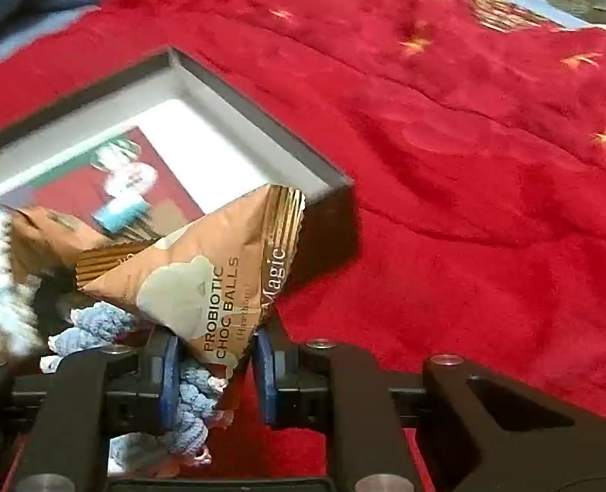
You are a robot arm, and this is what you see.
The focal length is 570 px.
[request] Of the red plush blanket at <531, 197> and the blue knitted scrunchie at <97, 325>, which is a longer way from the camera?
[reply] The red plush blanket.
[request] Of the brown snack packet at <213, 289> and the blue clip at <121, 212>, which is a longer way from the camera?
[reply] The blue clip.
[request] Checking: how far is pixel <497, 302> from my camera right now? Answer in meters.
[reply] 0.226 meters.
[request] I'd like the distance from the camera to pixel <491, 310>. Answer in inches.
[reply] 8.9 inches.
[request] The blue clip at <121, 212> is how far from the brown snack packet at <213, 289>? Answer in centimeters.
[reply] 19.8 centimeters.
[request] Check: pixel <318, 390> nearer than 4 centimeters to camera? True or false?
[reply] False.
